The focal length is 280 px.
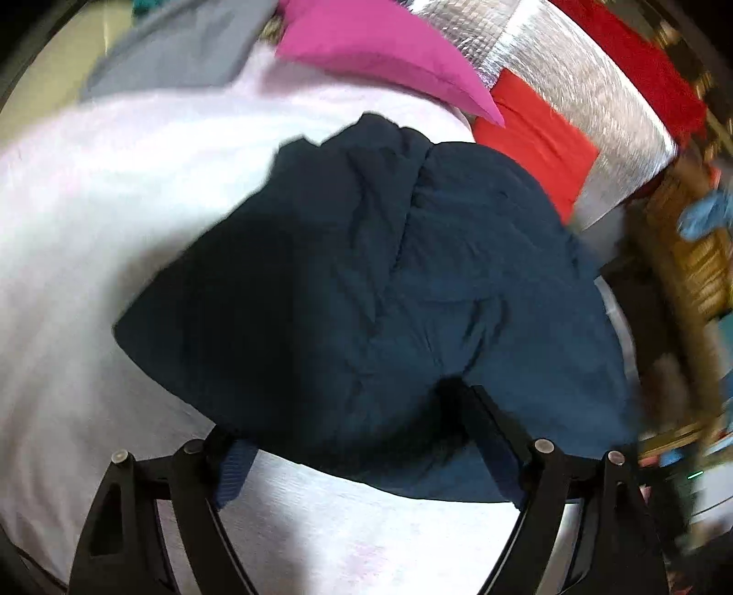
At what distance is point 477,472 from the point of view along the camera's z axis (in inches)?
4.41

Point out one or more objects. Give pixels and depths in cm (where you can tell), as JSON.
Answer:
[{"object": "red cloth", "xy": [536, 137], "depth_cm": 54.2}, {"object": "silver quilted mat", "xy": [587, 92]}, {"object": "dark navy padded jacket", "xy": [394, 284], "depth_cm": 13.4}, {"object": "pink folded cloth", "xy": [380, 51]}, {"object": "white sheet", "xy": [92, 220]}, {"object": "grey cloth", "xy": [174, 55]}]

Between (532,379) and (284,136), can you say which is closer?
(532,379)

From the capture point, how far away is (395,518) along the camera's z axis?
0.12m

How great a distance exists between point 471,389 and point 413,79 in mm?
412

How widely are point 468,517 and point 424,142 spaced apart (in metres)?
0.29

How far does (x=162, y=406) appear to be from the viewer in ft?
0.33

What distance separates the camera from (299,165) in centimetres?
15.4

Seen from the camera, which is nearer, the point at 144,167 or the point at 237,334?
the point at 237,334

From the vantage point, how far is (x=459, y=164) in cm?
19.8

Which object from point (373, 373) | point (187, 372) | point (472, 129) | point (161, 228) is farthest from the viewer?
point (472, 129)

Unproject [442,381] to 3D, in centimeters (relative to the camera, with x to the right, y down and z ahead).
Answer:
(3.5, 3.1, 12.3)

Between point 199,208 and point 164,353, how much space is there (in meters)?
0.11

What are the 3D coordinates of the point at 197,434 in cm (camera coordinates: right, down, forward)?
(-7.7, 5.5, 10.3)

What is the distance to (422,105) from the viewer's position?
1.171ft

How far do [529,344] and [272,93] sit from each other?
435mm

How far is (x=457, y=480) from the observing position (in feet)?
0.36

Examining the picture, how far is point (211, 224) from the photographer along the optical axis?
0.497 feet
